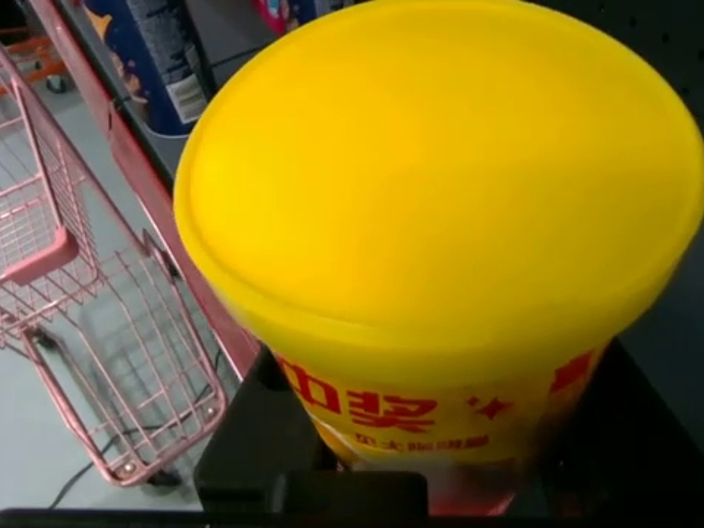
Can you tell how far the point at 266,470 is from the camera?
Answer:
approx. 7.8cm
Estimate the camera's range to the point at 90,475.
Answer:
approx. 113.9cm
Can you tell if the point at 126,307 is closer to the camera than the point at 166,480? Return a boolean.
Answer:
false
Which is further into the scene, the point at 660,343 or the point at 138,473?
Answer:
the point at 138,473
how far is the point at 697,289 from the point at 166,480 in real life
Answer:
approx. 115.7cm
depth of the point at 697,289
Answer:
approx. 27.1cm
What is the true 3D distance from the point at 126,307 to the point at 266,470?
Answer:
approx. 141.7cm
